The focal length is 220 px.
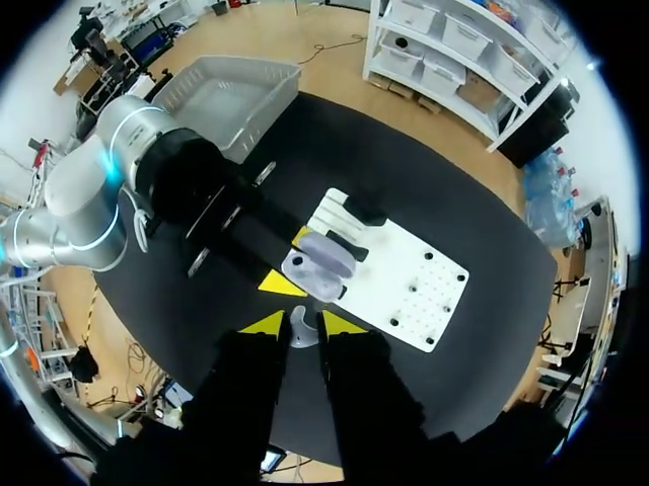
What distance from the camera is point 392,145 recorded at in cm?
36.5

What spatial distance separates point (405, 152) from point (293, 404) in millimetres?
506

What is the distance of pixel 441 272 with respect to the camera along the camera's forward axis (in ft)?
1.015

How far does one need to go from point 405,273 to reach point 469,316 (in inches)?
6.59

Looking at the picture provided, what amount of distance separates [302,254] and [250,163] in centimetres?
27.5

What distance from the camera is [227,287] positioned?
13.00 inches

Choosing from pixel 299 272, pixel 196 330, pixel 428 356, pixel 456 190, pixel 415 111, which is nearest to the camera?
pixel 299 272

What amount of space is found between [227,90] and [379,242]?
0.503 meters

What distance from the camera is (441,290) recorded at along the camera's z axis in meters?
0.304

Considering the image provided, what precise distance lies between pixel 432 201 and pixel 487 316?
25.6 cm

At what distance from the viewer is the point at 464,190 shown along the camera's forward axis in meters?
0.340

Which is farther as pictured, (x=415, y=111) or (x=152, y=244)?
(x=415, y=111)

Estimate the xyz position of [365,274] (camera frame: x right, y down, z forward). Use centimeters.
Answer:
(8.3, 5.9, 31.8)

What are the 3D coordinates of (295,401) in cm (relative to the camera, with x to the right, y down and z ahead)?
(-2.7, 28.6, 28.9)

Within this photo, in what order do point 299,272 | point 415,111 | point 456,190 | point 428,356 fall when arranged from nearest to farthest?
point 299,272 → point 428,356 → point 456,190 → point 415,111

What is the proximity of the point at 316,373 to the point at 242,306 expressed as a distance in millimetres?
164

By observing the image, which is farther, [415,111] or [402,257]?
[415,111]

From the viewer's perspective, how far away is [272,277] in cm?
16.6

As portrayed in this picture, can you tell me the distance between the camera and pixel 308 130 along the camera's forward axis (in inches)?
14.92

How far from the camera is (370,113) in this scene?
1254mm

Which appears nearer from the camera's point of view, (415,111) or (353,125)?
(353,125)

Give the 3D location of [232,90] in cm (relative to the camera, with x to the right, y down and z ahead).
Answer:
(-19.6, -36.4, 41.8)

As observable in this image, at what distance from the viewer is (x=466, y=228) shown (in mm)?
326
